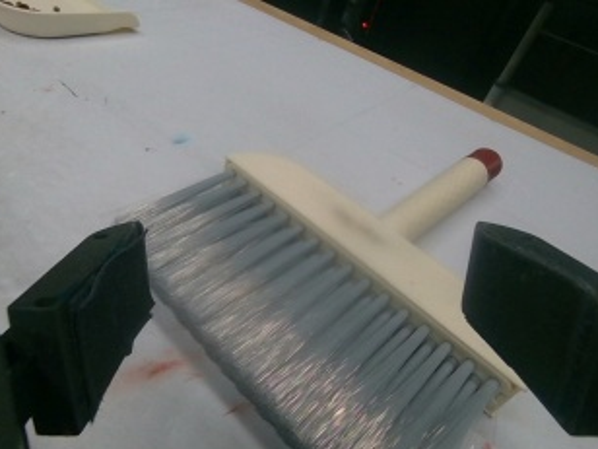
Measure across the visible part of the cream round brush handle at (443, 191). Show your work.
Real span ≈ 2.0 cm
Opposite edges: (434, 179), (455, 207)
Apparent span = sqrt((455 - 434)^2 + (207 - 179)^2) = 35 px
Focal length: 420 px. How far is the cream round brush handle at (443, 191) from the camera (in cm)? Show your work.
Distance from the camera = focal length * real span / apparent span = 420 * 2.0 / 35 = 24.0 cm
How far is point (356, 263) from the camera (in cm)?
17.8
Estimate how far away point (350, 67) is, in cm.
41.4
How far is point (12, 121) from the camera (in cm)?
23.5
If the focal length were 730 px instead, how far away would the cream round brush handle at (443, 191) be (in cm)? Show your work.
Distance from the camera = focal length * real span / apparent span = 730 * 2.0 / 35 = 41.7 cm
